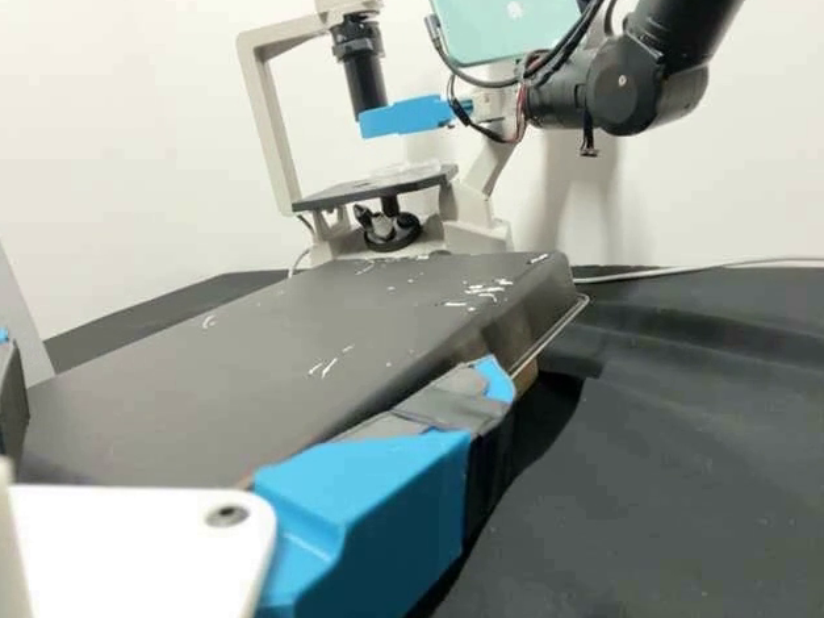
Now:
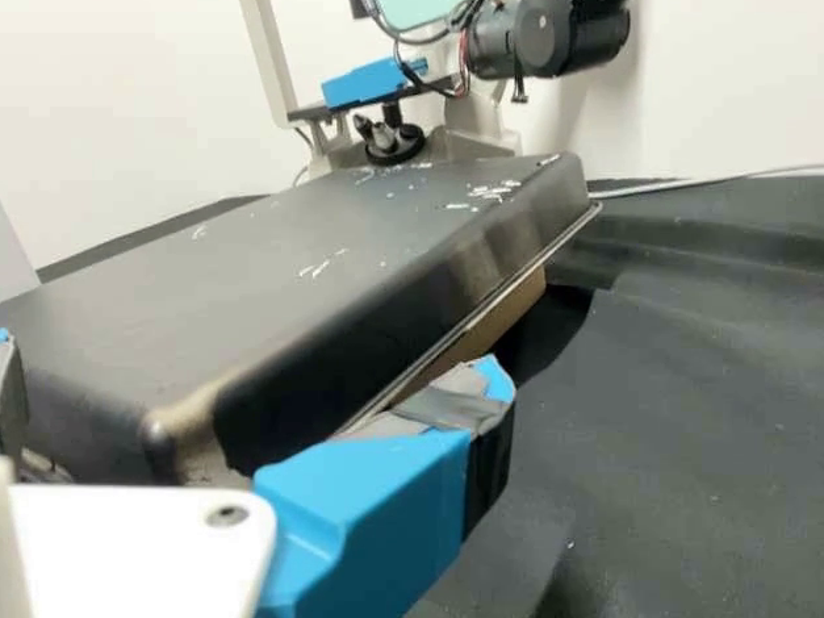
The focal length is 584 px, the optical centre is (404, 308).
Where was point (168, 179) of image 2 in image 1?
[170, 255]
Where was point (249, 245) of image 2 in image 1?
[258, 337]
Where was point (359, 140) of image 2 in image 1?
[358, 226]
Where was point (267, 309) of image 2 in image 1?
[281, 408]
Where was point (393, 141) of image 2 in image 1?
[391, 229]
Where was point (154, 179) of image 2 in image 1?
[156, 255]
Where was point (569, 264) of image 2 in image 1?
[561, 353]
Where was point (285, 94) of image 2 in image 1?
[290, 183]
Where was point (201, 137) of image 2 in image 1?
[204, 216]
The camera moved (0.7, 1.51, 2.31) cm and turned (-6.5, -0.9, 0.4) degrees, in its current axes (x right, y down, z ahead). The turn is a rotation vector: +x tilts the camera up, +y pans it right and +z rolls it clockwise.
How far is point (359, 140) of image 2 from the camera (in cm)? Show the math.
Match in image 1: (358, 226)
Lens distortion: small
With the camera's turn undone = (358, 226) rotated by (6.5, 0.9, -0.4) degrees = (365, 157)
Shift in y = 157 - 140 = 17 px
Pixels from centre = 157 - 308 = -151 px
Depth = (focal length · move down - pixels from centre · move ahead) / shift = (584 · 1.51 - (-151) · 2.31) / 17 = (881.84 - (-348.81)) / 17 = 1230.65 / 17 = 72.4 cm
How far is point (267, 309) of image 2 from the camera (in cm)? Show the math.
Match in image 1: (281, 408)
Lens distortion: small
With the camera's turn undone = (281, 408) rotated by (6.5, 0.9, -0.4) degrees = (293, 341)
Shift in y = 341 - 309 = 32 px
Pixels from centre = 341 - 308 = 33 px
Depth = (focal length · move down - pixels from centre · move ahead) / shift = (584 · 1.51 - 33 · 2.31) / 32 = (881.84 - 76.23) / 32 = 805.61 / 32 = 25.2 cm
